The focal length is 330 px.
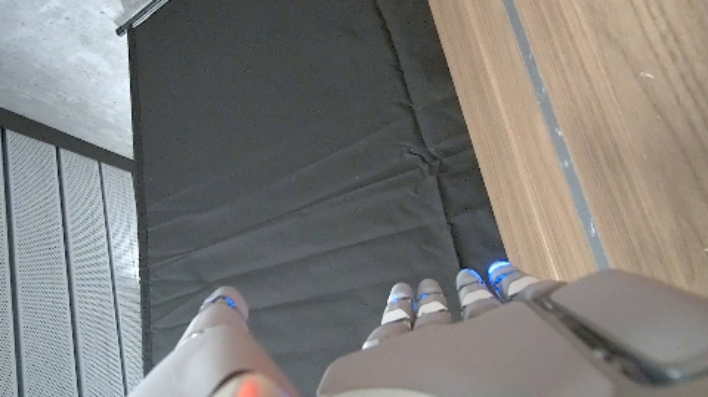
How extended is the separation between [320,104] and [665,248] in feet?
2.230

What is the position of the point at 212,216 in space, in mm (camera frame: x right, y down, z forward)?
(-357, 43, 805)

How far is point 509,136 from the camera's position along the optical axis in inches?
15.18

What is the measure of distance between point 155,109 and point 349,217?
686mm

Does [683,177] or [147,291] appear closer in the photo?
[683,177]

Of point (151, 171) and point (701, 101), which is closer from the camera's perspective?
point (701, 101)

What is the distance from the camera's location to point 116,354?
134.1cm

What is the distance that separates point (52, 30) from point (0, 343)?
0.979m

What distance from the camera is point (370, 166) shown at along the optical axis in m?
0.703

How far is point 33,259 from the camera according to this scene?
1201 mm

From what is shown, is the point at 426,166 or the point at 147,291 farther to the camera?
the point at 147,291

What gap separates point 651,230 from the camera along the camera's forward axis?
196 millimetres

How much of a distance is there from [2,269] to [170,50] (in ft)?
3.159

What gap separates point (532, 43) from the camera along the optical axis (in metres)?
0.286

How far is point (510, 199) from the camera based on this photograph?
434 millimetres

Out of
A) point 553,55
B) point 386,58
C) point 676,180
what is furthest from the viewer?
point 386,58

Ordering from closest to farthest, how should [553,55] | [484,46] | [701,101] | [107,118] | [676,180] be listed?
[701,101] → [676,180] → [553,55] → [484,46] → [107,118]

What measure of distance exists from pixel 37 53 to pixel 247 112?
3.014 ft

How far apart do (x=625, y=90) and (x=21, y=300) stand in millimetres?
1698

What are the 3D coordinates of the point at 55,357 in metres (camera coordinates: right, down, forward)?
(-1.136, 0.555, 1.131)

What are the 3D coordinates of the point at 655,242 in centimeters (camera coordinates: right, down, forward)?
(17.2, 2.4, 19.5)

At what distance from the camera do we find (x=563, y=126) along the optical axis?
0.875 ft

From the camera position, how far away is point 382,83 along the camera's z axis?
0.730 m
